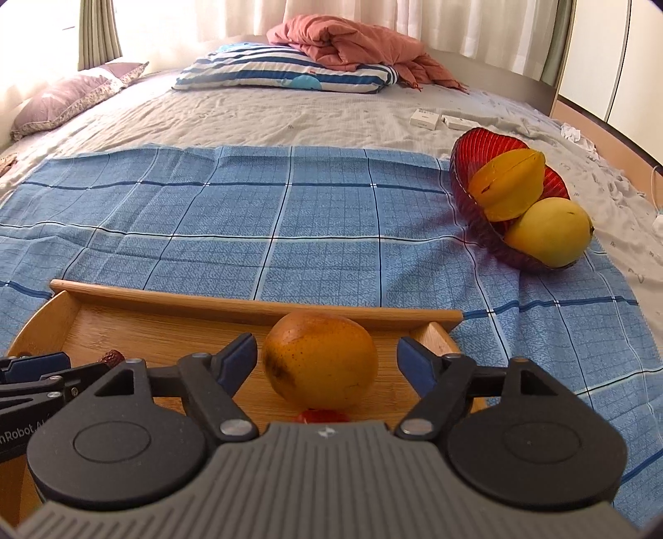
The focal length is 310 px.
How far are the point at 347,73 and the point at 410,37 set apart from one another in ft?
1.770

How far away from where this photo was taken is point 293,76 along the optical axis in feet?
2.542

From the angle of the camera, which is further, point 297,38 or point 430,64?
point 430,64

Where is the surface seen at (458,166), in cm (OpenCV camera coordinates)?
(15.9, -11.9, 34.1)

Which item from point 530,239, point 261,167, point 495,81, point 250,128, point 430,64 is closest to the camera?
point 530,239

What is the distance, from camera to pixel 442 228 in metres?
0.344

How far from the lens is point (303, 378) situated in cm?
14.9

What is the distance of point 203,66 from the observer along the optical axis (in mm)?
812

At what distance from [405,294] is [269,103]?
2.055 feet

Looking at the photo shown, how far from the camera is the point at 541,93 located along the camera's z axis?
1169mm

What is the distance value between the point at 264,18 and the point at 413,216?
129.9 centimetres

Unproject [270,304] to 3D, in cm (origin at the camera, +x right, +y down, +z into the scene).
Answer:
(-4.2, 3.0, 22.5)

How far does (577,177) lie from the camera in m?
0.545

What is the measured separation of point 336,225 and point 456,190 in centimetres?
14.8

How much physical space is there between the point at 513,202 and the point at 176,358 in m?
0.375

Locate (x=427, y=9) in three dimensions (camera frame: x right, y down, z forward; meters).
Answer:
(0.448, -1.140, 0.977)

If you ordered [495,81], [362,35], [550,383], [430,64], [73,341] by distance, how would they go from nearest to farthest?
[550,383], [73,341], [362,35], [430,64], [495,81]

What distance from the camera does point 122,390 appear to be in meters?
0.070

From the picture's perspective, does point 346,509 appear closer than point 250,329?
Yes

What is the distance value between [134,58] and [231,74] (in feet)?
2.897

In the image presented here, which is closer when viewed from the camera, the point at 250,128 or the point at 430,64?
the point at 250,128

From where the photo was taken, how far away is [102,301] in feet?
0.716

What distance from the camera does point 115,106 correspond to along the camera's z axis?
774 mm
